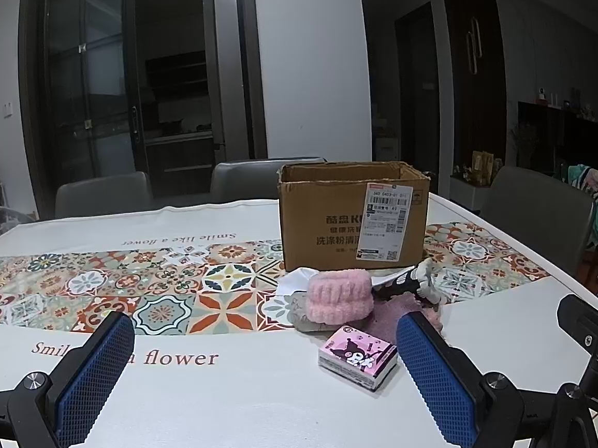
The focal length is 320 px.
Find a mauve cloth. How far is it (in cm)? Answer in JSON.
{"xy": [385, 318], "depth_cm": 33.8}
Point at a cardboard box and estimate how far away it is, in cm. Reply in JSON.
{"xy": [327, 213], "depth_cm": 46.5}
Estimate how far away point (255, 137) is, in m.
1.650
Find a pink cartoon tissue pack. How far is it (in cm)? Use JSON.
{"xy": [362, 358], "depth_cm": 28.0}
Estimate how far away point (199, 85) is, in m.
3.484
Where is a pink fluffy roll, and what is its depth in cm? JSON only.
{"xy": [339, 297], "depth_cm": 33.0}
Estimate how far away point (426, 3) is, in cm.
224.0
